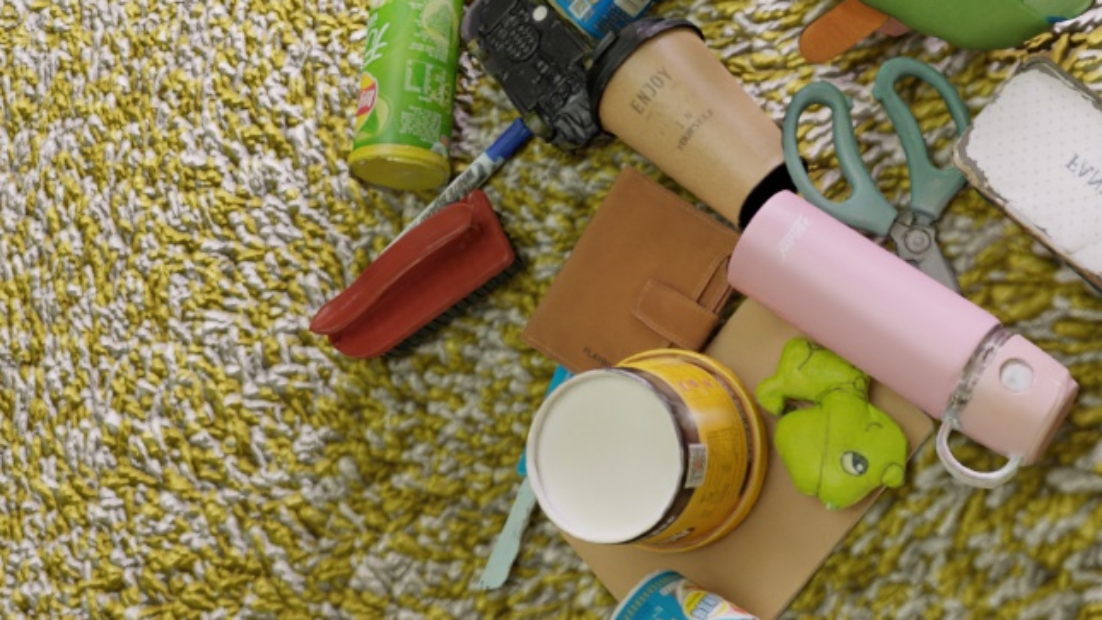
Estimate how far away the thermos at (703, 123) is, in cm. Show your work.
Edges: (615, 34), (760, 207)
Physical size across the line of sight ≈ 14.3 cm
Size in the image = √((760 − 615)² + (207 − 34)²) = 226 px
Focal length ≈ 1570 px
Depth = focal length × physical size / size in the image = 1570 × 14.3 / 226 = 99.3 cm
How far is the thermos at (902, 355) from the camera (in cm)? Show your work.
Edges: (745, 229), (1046, 448)
Physical size across the line of sight ≈ 20.7 cm
Size in the image = √((1046 − 745)² + (448 − 229)²) = 372 px
Depth = focal length × physical size / size in the image = 1570 × 20.7 / 372 = 87.4 cm
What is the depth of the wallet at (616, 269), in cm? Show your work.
Edges: (681, 197), (572, 371)
Physical size across the line of sight ≈ 12.9 cm
Size in the image = √((681 − 572)² + (371 − 197)²) = 205 px
Depth = focal length × physical size / size in the image = 1570 × 12.9 / 205 = 98.8 cm
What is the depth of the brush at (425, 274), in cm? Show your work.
Edges: (316, 333), (494, 209)
Physical size across the line of sight ≈ 14.6 cm
Size in the image = √((494 − 316)² + (333 − 209)²) = 217 px
Depth = focal length × physical size / size in the image = 1570 × 14.6 / 217 = 105.6 cm
